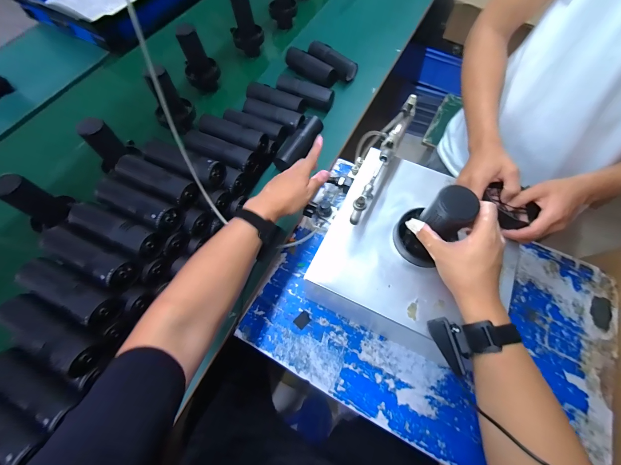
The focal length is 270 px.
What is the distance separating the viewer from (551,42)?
41.3cm

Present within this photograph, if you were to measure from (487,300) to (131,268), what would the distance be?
0.538m

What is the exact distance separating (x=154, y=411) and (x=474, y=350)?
0.371m

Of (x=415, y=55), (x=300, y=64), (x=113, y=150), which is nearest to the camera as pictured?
(x=113, y=150)

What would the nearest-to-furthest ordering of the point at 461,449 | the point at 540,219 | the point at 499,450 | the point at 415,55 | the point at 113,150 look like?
the point at 499,450, the point at 540,219, the point at 461,449, the point at 113,150, the point at 415,55

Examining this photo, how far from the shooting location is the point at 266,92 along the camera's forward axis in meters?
0.770

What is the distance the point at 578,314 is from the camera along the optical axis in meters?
0.569

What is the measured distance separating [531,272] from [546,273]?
0.034 metres

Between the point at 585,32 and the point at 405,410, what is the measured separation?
0.645 metres

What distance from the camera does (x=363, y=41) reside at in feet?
3.625

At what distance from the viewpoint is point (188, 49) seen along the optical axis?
2.439 feet

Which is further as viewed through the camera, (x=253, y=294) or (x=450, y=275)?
(x=253, y=294)

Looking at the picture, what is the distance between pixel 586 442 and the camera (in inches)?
18.90

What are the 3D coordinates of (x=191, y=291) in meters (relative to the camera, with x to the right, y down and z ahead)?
(-0.151, 0.075, 0.349)

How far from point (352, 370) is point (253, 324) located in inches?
8.34

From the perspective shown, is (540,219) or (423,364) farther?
(423,364)

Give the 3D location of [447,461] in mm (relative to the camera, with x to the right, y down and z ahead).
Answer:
(233, 391, 468)

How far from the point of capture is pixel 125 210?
495 millimetres

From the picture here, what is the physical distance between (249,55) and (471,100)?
74.4 centimetres

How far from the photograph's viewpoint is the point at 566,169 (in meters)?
0.487

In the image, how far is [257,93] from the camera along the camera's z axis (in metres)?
0.761

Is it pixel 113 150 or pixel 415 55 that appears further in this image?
pixel 415 55

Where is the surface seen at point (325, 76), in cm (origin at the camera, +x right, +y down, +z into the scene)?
(4.4, -46.5, 81.6)
